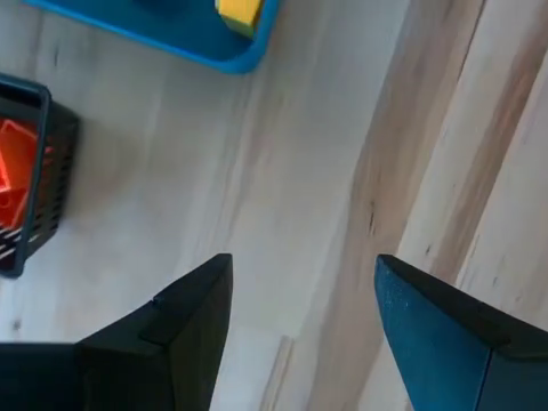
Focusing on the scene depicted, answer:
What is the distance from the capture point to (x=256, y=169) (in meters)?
0.25

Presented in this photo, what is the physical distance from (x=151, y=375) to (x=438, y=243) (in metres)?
0.23

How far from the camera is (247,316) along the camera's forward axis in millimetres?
264

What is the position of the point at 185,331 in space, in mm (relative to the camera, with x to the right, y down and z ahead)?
(-16, 23, 66)

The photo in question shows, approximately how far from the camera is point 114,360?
0.04m

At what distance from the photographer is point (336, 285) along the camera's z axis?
0.835ft

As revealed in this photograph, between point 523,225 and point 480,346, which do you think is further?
point 523,225

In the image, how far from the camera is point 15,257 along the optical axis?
22.4 centimetres

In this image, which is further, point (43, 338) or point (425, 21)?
point (43, 338)

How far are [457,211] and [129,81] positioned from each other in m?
0.23

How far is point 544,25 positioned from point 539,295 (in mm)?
170

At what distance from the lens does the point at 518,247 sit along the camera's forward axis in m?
0.24

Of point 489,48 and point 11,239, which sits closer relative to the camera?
point 489,48

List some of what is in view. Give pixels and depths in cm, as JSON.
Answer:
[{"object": "black bin", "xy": [39, 171], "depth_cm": 20.3}]

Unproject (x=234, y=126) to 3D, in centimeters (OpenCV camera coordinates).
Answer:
(-2.6, -5.2, 24.2)

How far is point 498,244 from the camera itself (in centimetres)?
24.0

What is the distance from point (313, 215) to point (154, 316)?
187mm

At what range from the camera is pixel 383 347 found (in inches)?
10.21
